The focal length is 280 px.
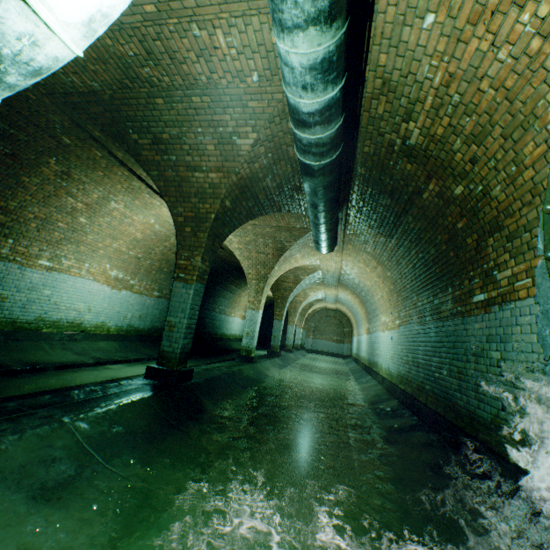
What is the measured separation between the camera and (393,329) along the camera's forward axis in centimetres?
914

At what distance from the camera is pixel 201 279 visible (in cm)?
560

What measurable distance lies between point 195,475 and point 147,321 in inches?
399

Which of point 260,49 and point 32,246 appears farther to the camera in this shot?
point 32,246

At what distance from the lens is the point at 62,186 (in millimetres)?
6946

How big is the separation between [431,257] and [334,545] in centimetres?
476

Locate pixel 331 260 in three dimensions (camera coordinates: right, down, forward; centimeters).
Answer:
(224, -58, 1112)

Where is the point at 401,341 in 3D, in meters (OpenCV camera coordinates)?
(3.57, 1.88, 7.98)

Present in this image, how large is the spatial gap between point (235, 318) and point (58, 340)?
14.7 metres

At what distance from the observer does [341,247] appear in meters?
9.42

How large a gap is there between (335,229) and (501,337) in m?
3.72

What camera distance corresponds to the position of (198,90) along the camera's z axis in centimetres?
405

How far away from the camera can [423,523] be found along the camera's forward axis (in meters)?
2.54

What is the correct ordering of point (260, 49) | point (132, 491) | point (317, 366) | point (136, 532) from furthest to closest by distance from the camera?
point (317, 366) → point (260, 49) → point (132, 491) → point (136, 532)

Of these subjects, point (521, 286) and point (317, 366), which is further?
point (317, 366)

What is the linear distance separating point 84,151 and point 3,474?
5991mm

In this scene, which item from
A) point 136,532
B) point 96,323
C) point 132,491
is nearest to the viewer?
point 136,532

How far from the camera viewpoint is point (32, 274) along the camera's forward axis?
7.22 meters

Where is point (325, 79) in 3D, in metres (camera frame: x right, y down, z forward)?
(0.46, -1.77, 2.54)

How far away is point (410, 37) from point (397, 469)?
496 cm

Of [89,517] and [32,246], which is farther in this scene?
[32,246]

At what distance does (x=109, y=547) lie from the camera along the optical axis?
1811 millimetres

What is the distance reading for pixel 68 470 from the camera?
7.74ft
